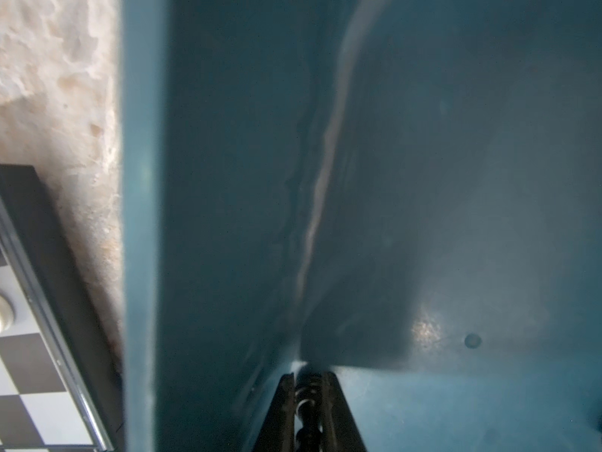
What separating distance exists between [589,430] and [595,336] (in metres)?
0.038

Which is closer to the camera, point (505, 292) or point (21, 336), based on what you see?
point (505, 292)

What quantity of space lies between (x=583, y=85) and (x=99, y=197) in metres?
0.168

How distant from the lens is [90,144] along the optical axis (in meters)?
0.105

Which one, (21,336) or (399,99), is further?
(21,336)

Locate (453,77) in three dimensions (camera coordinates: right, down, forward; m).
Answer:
(0.044, -0.040, 0.075)

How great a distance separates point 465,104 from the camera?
76 millimetres

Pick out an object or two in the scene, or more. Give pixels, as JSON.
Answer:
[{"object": "teal tray", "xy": [214, 196]}]

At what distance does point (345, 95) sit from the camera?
0.083 m

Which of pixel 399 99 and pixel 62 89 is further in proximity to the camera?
pixel 62 89

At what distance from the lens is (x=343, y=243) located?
91mm

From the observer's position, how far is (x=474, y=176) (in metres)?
0.079

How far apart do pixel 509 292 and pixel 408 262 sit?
3.6 centimetres

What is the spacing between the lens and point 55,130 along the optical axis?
0.349ft

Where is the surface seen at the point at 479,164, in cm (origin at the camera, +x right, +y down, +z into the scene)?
(5.5, -1.8, 7.8)

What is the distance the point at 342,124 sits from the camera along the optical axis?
84 mm

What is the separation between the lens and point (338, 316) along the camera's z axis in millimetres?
97

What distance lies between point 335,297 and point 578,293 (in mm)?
81
